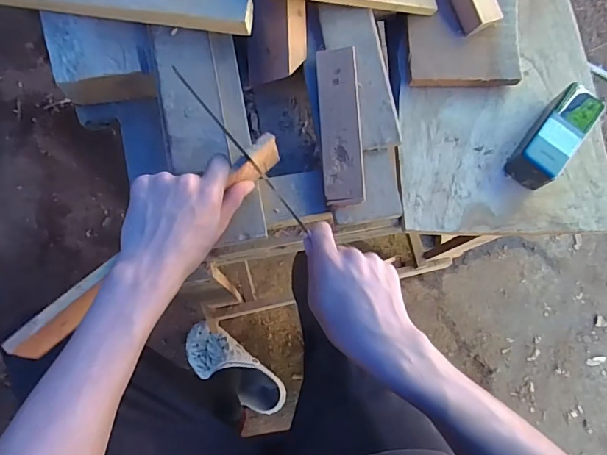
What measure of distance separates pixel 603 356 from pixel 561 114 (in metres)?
0.96

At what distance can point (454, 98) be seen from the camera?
22.78 inches

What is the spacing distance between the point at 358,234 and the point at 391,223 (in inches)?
1.73

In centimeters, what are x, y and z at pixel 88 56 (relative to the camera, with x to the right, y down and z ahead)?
(-24.2, -19.2, 52.0)

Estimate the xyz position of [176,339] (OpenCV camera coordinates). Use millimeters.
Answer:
(-320, 288, 1106)

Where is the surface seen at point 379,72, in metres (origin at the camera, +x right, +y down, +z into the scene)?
(0.093, -0.185, 0.524)

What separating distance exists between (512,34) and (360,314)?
1.505 feet

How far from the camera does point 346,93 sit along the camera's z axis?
0.50 m

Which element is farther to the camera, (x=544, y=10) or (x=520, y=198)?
(x=544, y=10)

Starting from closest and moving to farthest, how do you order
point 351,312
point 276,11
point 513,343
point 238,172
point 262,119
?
point 351,312
point 238,172
point 276,11
point 262,119
point 513,343

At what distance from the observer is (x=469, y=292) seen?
46.39 inches

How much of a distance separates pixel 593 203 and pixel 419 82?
28.1 centimetres

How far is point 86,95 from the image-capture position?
55.3 cm

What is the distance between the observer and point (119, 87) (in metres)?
0.55

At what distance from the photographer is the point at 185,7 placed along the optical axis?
50.4 cm

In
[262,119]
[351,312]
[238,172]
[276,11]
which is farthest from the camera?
[262,119]

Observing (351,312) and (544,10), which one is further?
(544,10)

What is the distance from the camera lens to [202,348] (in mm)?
1059

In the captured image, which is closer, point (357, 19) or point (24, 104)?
point (357, 19)

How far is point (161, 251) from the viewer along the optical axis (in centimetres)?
38.9

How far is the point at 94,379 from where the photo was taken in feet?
1.07

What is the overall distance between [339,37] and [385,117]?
4.42 inches

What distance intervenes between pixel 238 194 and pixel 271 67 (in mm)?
176
